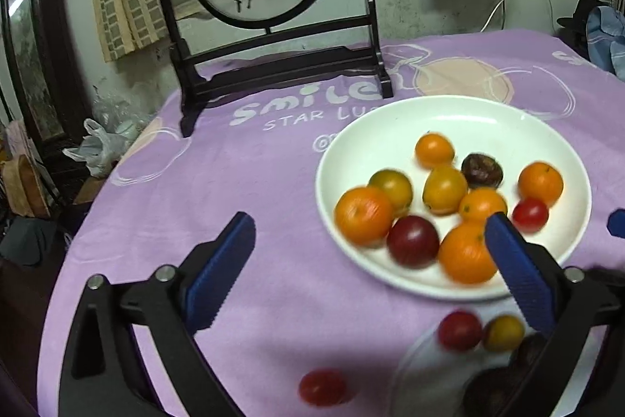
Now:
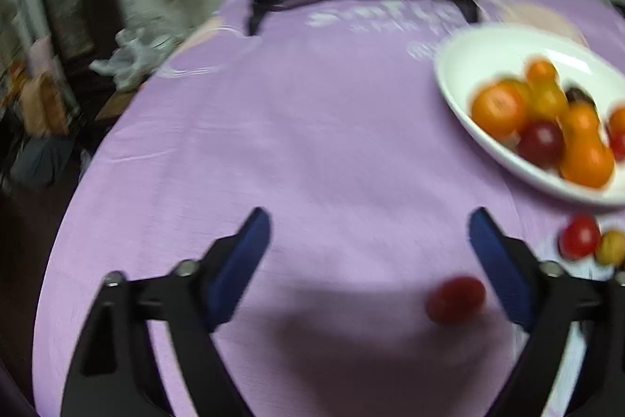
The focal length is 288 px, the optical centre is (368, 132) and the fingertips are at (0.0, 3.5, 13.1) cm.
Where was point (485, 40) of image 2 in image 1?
[375, 125]
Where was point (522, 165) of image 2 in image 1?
[385, 275]
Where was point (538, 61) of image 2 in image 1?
[429, 140]
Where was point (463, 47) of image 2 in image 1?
[347, 141]
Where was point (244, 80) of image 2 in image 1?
[172, 188]
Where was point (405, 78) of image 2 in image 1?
[305, 177]
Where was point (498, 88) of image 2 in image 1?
[355, 196]
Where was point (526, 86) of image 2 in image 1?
[404, 178]
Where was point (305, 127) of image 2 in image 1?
[215, 234]
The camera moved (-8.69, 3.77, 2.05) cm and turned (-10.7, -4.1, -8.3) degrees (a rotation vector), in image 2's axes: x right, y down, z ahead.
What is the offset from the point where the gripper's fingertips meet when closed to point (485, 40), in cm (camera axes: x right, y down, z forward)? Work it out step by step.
Match in image 1: (375, 125)
Lens distortion: too large to triangulate
Estimated depth ≈ 30.0 cm
Right of the camera ≈ 13.4 cm
Down from the camera ≈ -10.6 cm
From the fingertips = (right, down, depth) - fingertips = (13.4, -10.6, 30.0) - (0.0, 3.5, 13.1) = (13.4, -14.1, 16.9) cm
Would the fingertips close on that exact spot? no
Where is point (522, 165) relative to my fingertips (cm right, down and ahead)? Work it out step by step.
Match in image 1: (385, 275)
Lens distortion: too large to triangulate
Estimated depth ≈ 15.8 cm
Right of the camera ≈ 9.5 cm
Down from the camera ≈ 2.1 cm
From the fingertips = (right, down, depth) - fingertips = (9.5, 2.1, 15.8) - (0.0, 3.5, 13.1) = (9.5, -1.4, 2.7) cm
Would the fingertips close on that exact spot? no
